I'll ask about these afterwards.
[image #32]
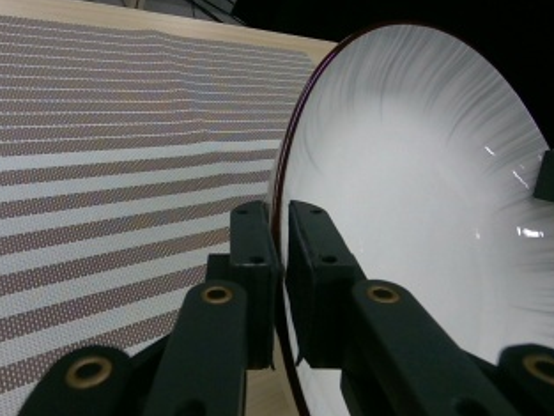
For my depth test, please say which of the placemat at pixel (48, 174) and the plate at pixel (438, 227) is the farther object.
placemat

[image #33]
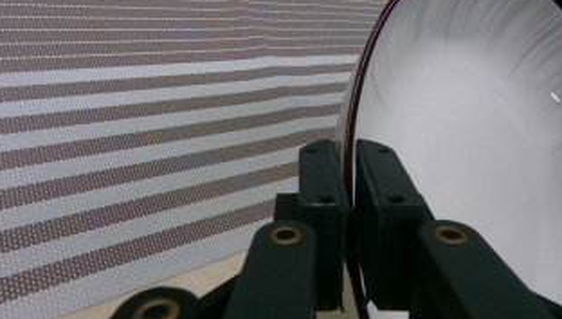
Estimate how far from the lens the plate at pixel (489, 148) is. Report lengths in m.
0.176

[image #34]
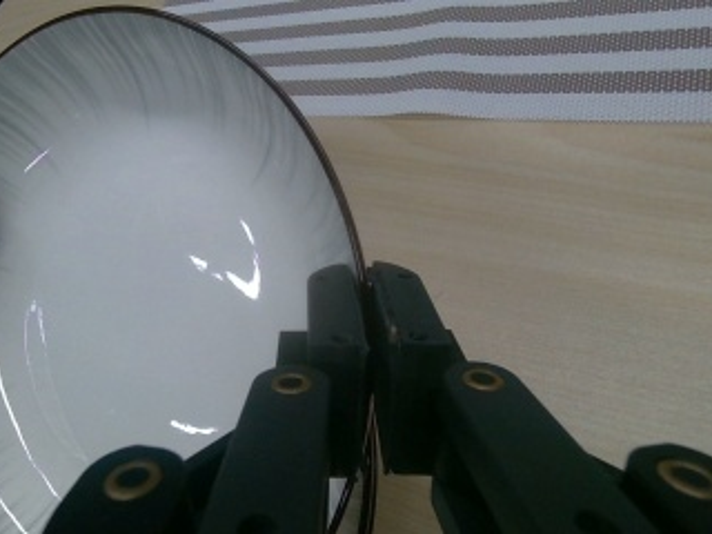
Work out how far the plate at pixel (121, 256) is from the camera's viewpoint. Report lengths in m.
0.169

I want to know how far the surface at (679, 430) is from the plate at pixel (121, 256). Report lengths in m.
0.188

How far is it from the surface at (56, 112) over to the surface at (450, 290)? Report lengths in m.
0.156

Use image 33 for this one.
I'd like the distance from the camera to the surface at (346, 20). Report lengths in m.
0.421

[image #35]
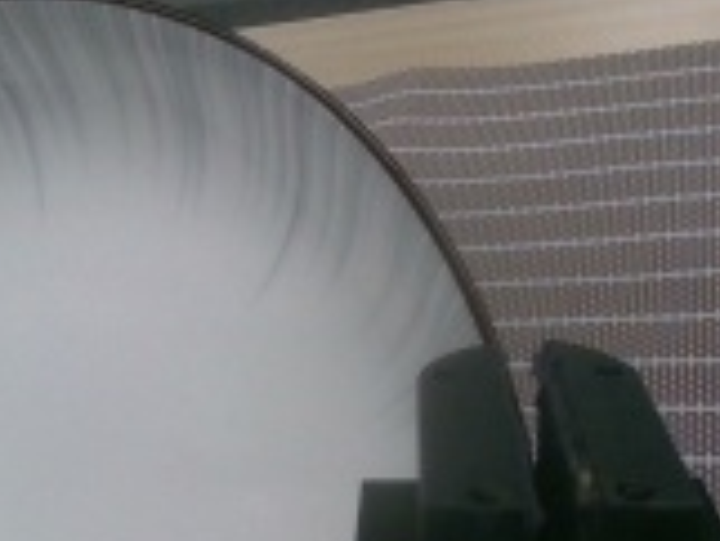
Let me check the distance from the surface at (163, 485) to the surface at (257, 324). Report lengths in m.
0.033

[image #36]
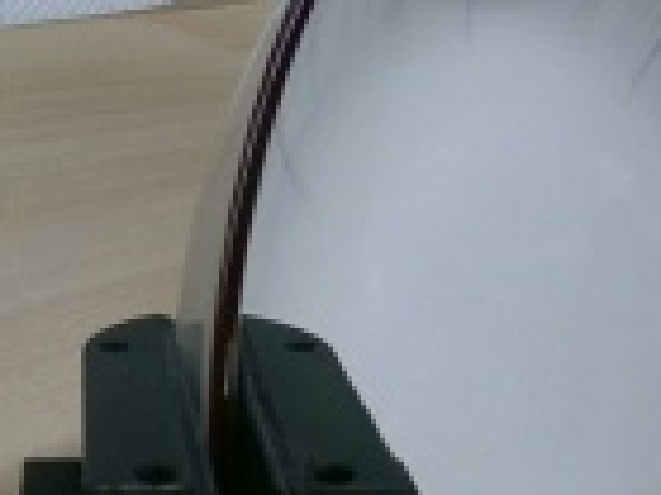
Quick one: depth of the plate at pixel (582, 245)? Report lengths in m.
0.198

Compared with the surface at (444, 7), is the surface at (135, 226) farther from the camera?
Yep

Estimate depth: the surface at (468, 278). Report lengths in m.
0.181

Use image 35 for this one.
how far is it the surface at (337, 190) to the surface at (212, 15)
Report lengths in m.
1.533

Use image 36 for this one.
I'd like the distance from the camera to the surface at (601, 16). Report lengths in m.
0.195

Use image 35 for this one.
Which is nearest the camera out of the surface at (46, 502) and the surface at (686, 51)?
surface at (46, 502)

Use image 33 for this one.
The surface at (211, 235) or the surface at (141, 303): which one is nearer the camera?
surface at (141, 303)

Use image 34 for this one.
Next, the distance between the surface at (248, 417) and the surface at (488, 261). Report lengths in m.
0.143

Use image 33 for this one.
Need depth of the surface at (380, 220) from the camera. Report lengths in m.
0.074

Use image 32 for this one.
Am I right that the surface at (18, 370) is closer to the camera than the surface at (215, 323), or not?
Nope

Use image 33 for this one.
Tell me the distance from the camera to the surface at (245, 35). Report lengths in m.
0.343

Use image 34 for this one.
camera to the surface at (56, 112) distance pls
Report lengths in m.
0.161

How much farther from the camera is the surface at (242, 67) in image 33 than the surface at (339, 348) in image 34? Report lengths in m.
0.242

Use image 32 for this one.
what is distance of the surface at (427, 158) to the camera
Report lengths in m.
0.192

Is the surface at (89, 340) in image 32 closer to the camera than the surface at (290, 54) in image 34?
Yep

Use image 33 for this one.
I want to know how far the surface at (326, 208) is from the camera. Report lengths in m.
0.077

